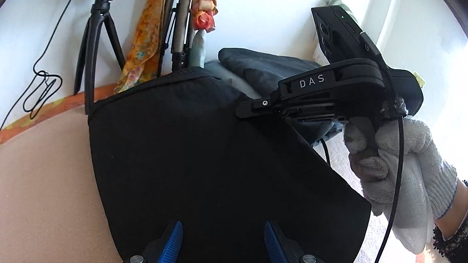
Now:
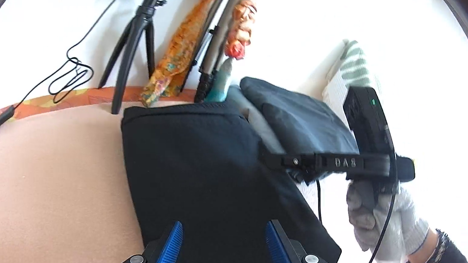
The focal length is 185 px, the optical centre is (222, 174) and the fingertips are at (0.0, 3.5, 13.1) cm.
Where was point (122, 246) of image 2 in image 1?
[96, 249]
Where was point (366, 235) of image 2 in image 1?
[377, 189]
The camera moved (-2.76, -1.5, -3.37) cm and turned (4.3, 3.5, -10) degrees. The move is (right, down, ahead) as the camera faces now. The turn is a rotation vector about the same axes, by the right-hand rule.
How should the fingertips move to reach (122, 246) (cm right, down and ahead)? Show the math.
Same point in image 1: (96, 249)
Lens distortion: too large to triangulate
Estimated depth ≈ 13.4 cm
Right of the camera ≈ -8.7 cm
Down from the camera ≈ 6.2 cm
From the fingertips = (right, down, depth) - fingertips = (-8.7, 6.2, 13.4) - (0.0, 3.5, 13.1) = (-8.7, 2.7, 0.3) cm
Between the fingers? no
